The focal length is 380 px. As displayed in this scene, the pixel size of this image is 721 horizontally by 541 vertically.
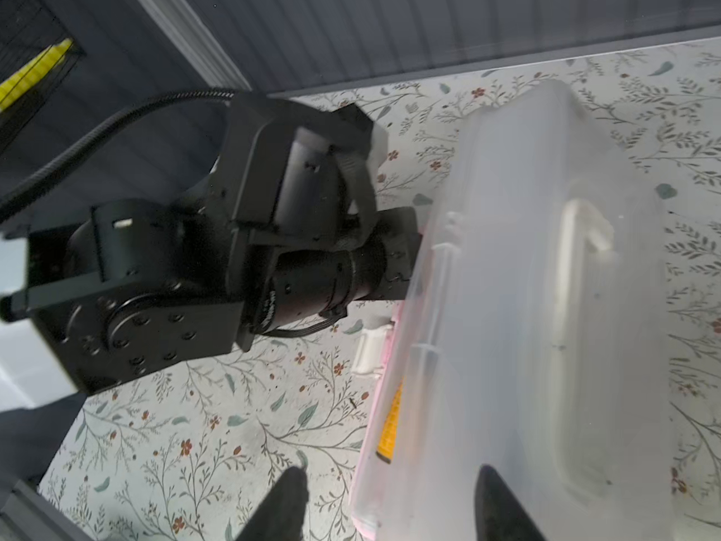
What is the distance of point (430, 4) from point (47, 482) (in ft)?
2.779

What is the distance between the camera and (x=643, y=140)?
387mm

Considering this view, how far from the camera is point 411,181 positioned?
1.682ft

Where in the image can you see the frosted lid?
[542, 294]

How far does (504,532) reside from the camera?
0.069 metres

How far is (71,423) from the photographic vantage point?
0.653 meters

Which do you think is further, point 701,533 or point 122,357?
point 701,533

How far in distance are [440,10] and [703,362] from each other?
0.524 meters

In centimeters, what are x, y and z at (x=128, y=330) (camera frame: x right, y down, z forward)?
(-10.0, 2.4, 17.3)

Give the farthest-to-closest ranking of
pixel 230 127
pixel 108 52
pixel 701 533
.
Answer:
pixel 108 52
pixel 701 533
pixel 230 127

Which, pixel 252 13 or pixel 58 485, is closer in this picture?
pixel 58 485

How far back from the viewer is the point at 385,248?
0.289 m

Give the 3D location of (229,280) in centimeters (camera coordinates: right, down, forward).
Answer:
(-6.6, 0.5, 19.8)

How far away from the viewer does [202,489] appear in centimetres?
45.0

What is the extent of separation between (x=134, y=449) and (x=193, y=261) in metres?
0.449

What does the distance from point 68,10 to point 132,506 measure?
2.178 feet

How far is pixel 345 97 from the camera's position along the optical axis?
668 millimetres

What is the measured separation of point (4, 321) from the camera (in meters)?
0.157
